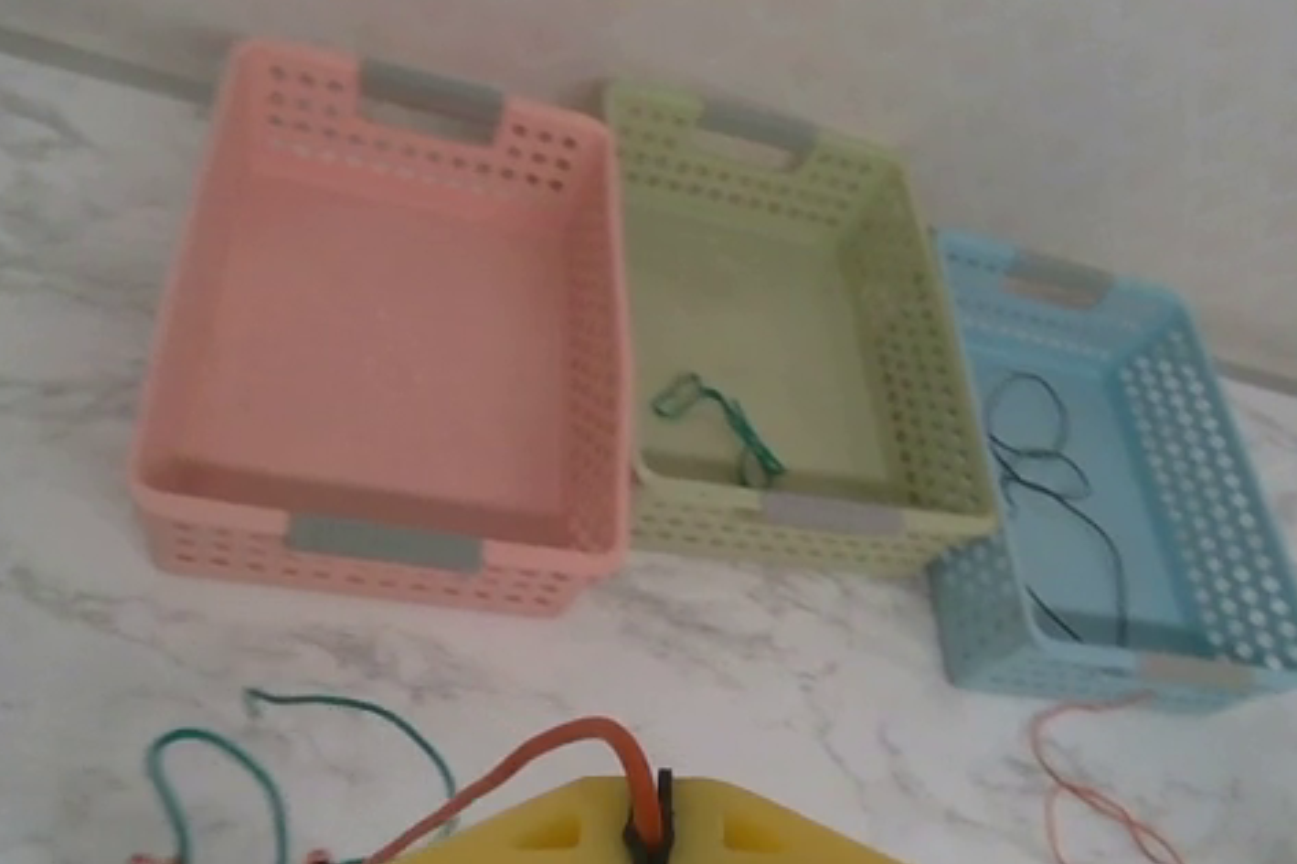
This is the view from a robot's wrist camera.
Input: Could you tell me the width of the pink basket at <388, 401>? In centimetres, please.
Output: roughly 21.3 centimetres
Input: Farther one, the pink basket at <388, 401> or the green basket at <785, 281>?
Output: The green basket.
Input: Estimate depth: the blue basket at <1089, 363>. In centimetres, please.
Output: Approximately 77.2 centimetres.
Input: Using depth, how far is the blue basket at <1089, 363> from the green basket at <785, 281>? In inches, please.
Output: roughly 9.4 inches
